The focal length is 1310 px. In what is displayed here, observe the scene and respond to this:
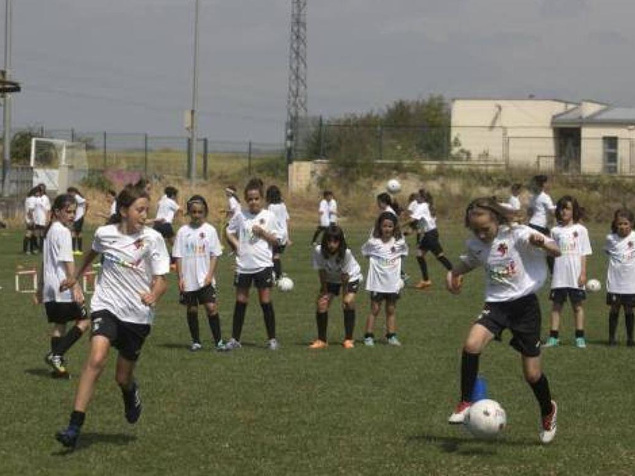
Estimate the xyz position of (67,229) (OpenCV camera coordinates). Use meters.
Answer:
(-2.40, -0.08, 12.69)

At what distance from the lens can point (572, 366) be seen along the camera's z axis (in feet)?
45.0

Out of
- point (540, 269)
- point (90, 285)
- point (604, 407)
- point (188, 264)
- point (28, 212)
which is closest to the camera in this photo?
point (540, 269)

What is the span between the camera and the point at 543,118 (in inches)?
2906

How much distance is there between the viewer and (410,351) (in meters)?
14.9

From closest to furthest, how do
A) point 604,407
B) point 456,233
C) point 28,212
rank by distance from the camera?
point 604,407, point 28,212, point 456,233

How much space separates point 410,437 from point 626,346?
677 cm

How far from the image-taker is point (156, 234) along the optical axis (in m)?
9.68

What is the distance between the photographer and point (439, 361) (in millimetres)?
14031

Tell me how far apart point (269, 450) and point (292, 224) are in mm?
42340

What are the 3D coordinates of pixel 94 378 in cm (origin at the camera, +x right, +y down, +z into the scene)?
(-154, 97, 910)

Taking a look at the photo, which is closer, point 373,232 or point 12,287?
point 373,232

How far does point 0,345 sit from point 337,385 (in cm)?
468

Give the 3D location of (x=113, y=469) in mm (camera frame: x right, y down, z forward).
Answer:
(-1328, 1507, 8575)

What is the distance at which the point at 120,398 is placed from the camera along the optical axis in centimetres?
1138

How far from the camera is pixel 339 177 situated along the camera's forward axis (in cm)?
5943

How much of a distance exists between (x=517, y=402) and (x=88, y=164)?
159ft

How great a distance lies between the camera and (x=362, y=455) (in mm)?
9019

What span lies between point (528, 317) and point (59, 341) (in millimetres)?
5264

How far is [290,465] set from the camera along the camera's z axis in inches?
342

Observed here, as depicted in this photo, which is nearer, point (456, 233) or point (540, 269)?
point (540, 269)

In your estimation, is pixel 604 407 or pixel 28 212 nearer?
pixel 604 407

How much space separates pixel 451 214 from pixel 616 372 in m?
41.7
